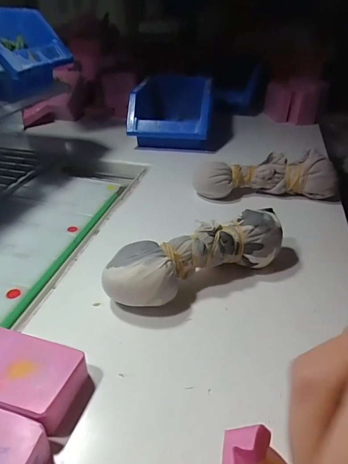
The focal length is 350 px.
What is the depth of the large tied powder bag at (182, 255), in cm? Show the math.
Opposite edges: (103, 287), (282, 234)
Actual size ≈ 15.6 cm
Size in pixels = √((282 − 103)² + (287 − 234)²) = 187 px
Distance from the camera = focal length × actual size / size in pixels = 350 × 15.6 / 187 = 29.2 cm
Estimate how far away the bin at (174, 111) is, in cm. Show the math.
Opposite edges: (127, 113), (212, 113)
Actual size ≈ 14.5 cm
Size in pixels = 212 − 127 = 85 px
Distance from the camera = focal length × actual size / size in pixels = 350 × 14.5 / 85 = 59.7 cm
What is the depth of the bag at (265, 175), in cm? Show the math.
Opposite edges: (194, 175), (337, 175)
Actual size ≈ 17.6 cm
Size in pixels = 337 − 194 = 143 px
Distance from the camera = focal length × actual size / size in pixels = 350 × 17.6 / 143 = 43.1 cm
